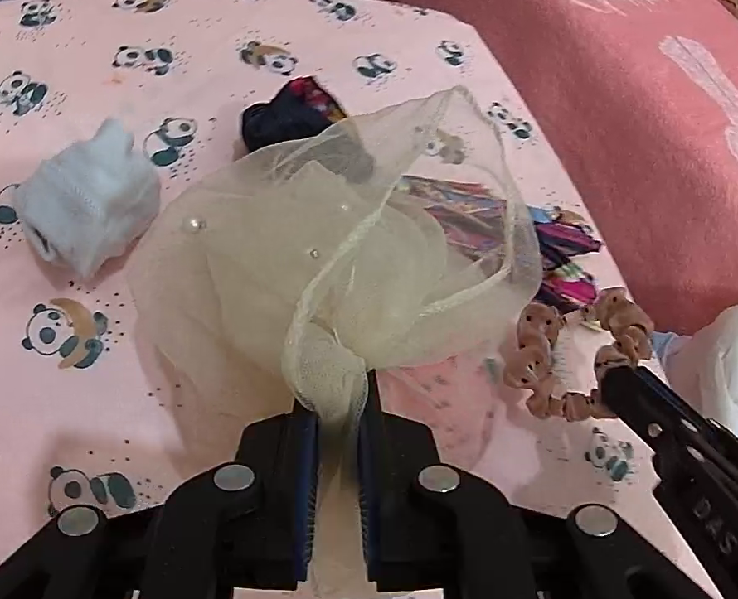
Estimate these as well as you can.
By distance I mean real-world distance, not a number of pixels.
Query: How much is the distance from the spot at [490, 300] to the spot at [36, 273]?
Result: 18.2 cm.
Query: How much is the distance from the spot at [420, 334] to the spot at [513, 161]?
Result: 23.7 cm.
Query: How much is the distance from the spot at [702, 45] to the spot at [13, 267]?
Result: 74.8 cm.
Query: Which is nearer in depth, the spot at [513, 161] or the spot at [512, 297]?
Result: The spot at [512, 297].
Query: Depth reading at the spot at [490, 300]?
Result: 12.0 cm.
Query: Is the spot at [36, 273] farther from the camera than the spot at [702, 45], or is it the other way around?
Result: The spot at [702, 45].
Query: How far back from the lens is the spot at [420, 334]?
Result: 11.6 cm.
